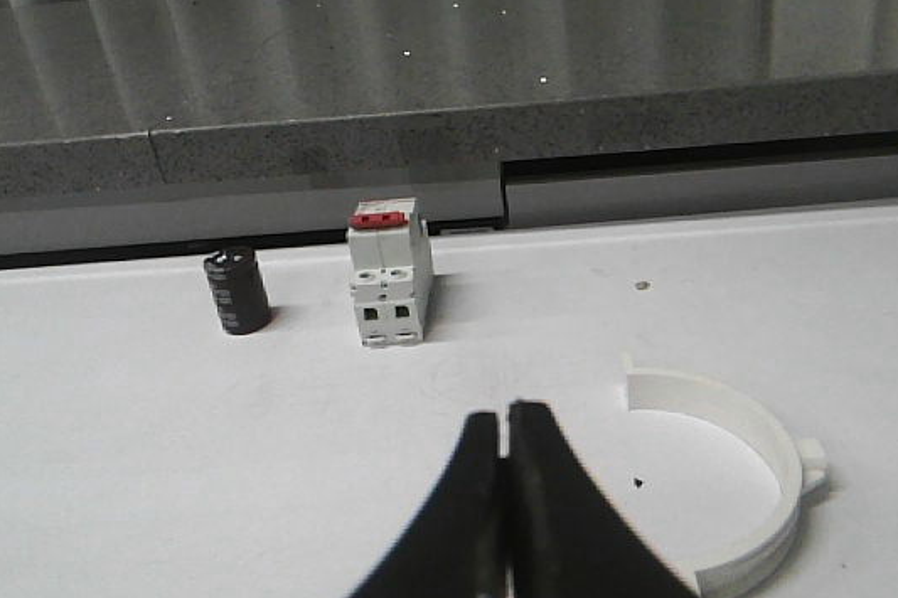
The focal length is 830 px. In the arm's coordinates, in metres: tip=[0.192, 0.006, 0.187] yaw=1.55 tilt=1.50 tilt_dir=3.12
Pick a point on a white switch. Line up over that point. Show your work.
White switch: pixel (388, 275)
Spot straight below the gripper: below the image
Error right in the image ~ -0.078 m
Error up in the image ~ 0.319 m
Image right, in the arm's axes = (cos(yaw), sin(yaw)) = (cos(1.55), sin(1.55)) = (0.021, 1.000)
Image up, in the arm's axes = (-sin(yaw), cos(yaw)) = (-1.000, 0.021)
Move = error right * image right + error up * image up = -0.078 * (0.021, 1.000) + 0.319 * (-1.000, 0.021) = (-0.321, -0.071) m
Target = tip + move = (0.192, 0.006) + (-0.321, -0.071) = (-0.129, -0.065) m
Length of the move = sqrt((-0.321)**2 + (-0.071)**2) = 0.329 m
Lined up before the move (within 0.02 m)? 0.329 >= 0.02, so no
